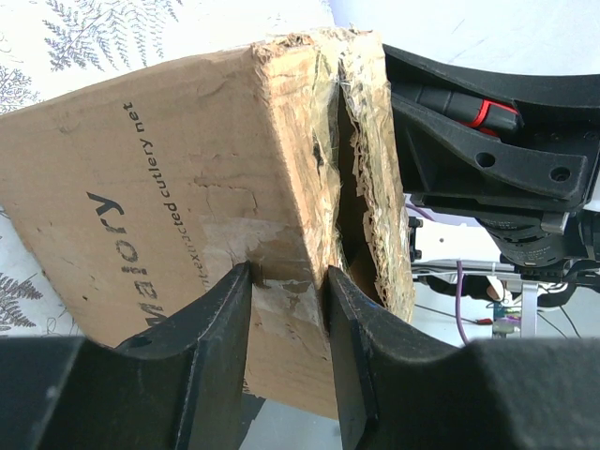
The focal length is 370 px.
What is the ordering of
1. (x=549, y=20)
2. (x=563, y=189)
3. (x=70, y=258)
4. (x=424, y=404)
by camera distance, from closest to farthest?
(x=424, y=404), (x=563, y=189), (x=70, y=258), (x=549, y=20)

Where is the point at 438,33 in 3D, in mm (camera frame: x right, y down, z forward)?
(250, -336, 626)

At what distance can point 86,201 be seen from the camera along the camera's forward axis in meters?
0.171

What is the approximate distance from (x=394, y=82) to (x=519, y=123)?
7.2cm

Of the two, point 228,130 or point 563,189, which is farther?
point 563,189

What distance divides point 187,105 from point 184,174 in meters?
0.026

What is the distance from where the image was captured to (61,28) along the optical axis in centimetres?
25.5

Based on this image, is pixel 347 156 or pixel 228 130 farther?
pixel 347 156

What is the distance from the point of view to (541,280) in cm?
31.2

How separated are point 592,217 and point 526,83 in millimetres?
107

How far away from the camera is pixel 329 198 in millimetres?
136

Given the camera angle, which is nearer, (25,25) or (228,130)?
(228,130)

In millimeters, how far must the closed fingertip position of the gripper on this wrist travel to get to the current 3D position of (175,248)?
50

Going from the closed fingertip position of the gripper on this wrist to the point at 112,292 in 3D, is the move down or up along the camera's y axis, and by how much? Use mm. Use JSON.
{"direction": "down", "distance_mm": 19}

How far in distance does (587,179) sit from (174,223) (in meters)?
0.194

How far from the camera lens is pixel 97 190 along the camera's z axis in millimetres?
162

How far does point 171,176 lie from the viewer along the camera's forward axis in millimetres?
134

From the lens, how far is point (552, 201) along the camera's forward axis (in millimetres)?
178

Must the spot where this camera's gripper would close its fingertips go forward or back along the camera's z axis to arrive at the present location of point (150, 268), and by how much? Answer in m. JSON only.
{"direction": "forward", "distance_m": 0.027}

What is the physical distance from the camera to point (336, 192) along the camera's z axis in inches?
5.60

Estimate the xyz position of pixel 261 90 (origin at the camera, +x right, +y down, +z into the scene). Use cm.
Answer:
(-0.9, -3.7, 9.9)

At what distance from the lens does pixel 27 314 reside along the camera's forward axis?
239 millimetres

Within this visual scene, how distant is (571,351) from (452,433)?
1.6 centimetres

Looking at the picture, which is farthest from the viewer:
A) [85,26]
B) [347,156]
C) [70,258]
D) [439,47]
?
[439,47]

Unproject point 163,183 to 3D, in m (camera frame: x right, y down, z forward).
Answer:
(-0.048, -0.017, 0.138)

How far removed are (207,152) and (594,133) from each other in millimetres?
193

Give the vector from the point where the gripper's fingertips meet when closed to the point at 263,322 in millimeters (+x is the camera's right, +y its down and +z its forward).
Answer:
(-11, 21, 5)
